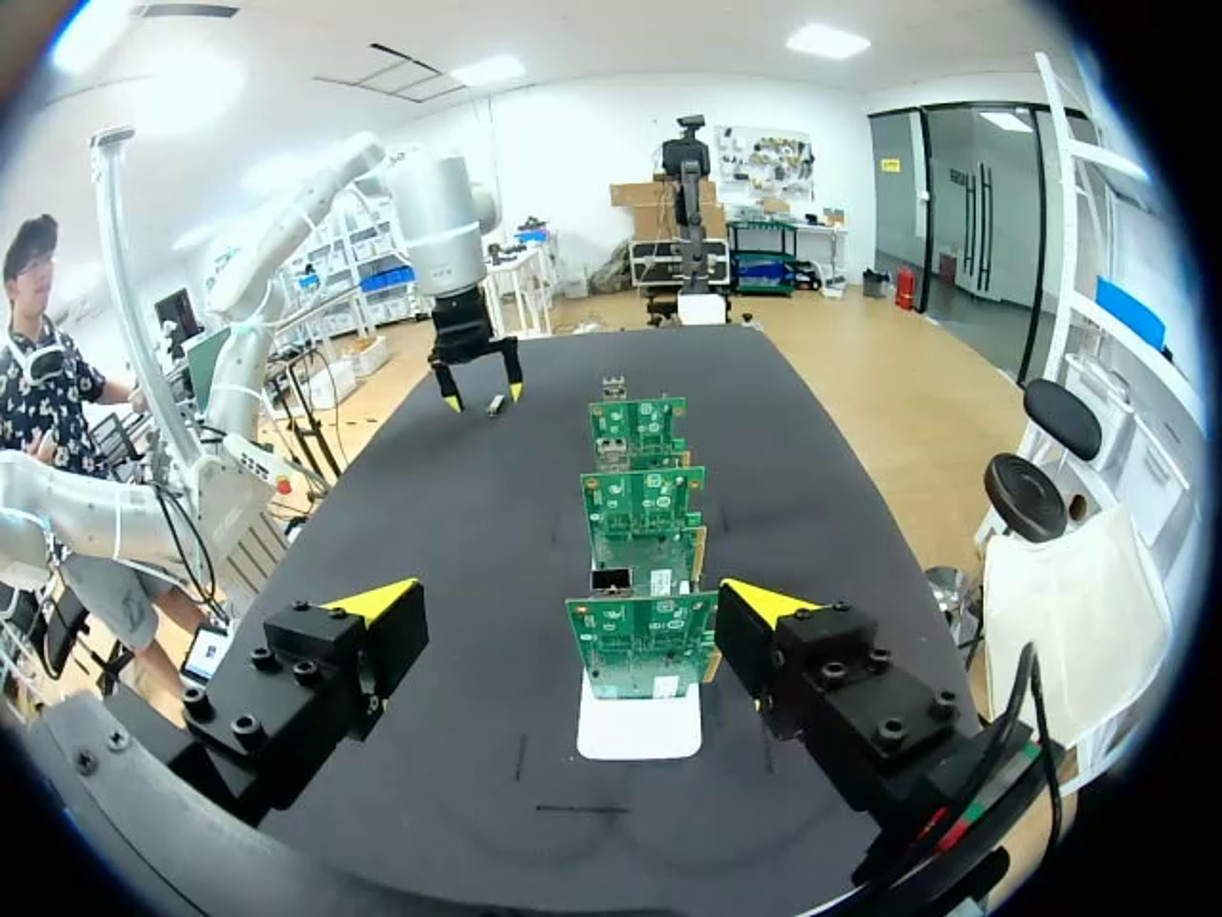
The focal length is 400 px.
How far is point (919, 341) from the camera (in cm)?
240.1
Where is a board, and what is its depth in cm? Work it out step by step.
Location: (634, 430)
Edges: (595, 436), (673, 432)
Apparent size = √((673 - 595)² + (436 - 432)²) = 78 px
Actual size ≈ 5.4 cm
Distance from the camera = focal length × actual size / apparent size = 400 × 5.4 / 78 = 27.7 cm
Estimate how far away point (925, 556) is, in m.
1.016
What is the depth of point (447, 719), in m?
0.228
